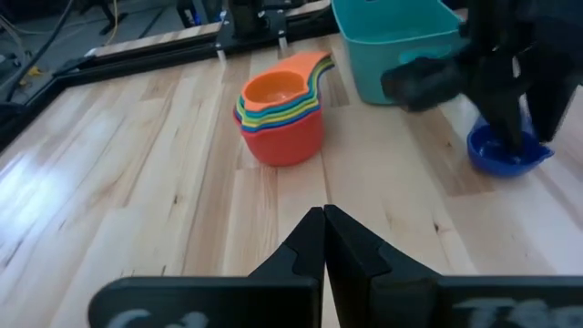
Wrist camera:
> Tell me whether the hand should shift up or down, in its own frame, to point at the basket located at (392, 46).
up
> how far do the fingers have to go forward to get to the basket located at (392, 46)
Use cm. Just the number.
19.3
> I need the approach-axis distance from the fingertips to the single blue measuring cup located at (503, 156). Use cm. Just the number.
12.7
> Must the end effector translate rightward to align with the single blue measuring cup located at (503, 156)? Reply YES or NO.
YES
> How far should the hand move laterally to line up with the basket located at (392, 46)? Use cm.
7.8 right
